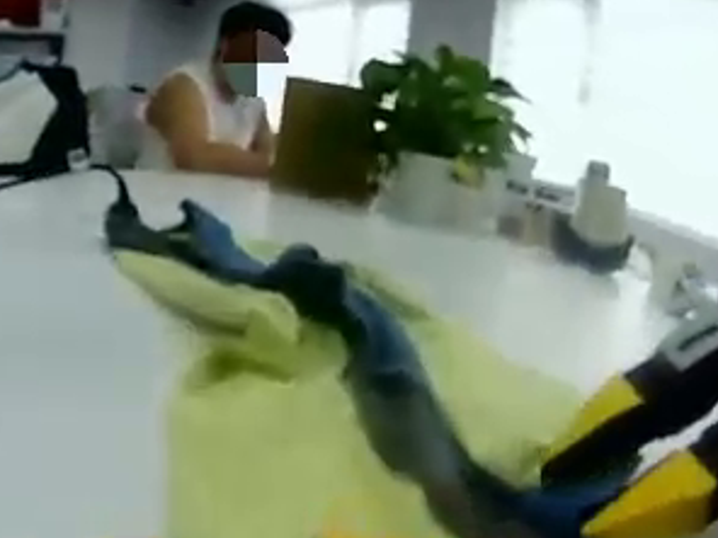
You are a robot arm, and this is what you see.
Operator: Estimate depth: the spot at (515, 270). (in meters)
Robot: Looks like 0.667 meters.
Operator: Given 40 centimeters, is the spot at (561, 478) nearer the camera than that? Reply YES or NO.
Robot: YES.
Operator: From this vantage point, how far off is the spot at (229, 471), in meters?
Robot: 0.150 meters or so.
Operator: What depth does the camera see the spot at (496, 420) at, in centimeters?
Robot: Its depth is about 21.4 centimeters.
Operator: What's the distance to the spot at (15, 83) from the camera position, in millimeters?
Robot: 895 millimeters from the camera.
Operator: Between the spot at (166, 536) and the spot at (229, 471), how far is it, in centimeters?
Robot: About 3.5 centimeters.
